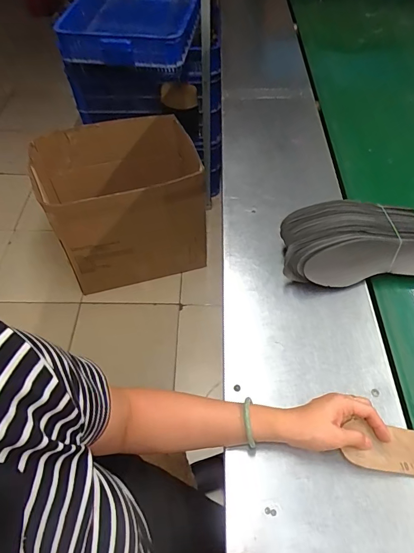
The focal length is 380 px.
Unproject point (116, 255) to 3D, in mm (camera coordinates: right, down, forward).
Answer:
(-336, -79, 1394)

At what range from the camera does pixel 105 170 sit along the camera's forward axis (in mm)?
1558

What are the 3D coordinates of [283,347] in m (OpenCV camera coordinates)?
(0.118, 0.109, 0.578)

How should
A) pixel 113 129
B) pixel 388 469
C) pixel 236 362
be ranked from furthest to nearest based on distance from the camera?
pixel 113 129, pixel 236 362, pixel 388 469

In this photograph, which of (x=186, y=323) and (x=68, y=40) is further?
(x=186, y=323)

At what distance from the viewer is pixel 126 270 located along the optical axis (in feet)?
4.839

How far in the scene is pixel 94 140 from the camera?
1444 mm

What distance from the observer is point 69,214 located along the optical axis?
1.208m

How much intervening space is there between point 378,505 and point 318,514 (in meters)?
0.075

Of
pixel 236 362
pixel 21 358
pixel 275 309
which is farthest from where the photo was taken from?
pixel 275 309

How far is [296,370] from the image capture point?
558 mm

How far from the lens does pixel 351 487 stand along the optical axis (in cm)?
46.8

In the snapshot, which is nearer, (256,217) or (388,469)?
(388,469)

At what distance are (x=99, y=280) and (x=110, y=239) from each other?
9.22 inches

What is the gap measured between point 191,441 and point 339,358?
9.94 inches

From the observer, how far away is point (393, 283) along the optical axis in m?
0.657

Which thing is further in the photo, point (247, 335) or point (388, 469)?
point (247, 335)

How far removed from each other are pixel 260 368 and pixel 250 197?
37.1cm

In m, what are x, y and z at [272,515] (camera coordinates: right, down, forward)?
(0.079, 0.287, 0.452)

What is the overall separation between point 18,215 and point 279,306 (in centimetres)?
162.2

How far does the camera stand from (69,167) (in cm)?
153.3

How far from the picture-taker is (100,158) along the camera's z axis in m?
1.511

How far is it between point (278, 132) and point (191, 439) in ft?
2.370
